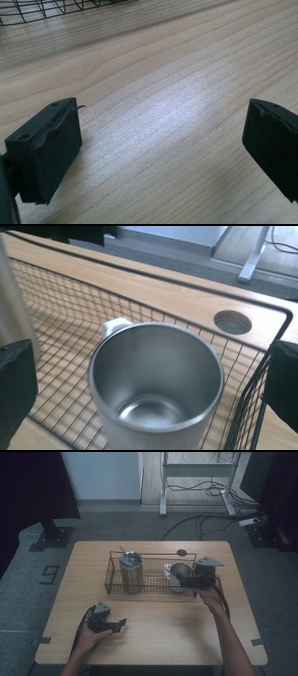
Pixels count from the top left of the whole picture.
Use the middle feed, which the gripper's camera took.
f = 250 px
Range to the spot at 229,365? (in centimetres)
29.6cm.
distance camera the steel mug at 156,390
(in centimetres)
24.6cm.
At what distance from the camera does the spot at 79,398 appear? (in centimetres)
25.5cm.
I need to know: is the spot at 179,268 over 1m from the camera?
Yes.
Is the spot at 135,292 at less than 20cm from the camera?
No.
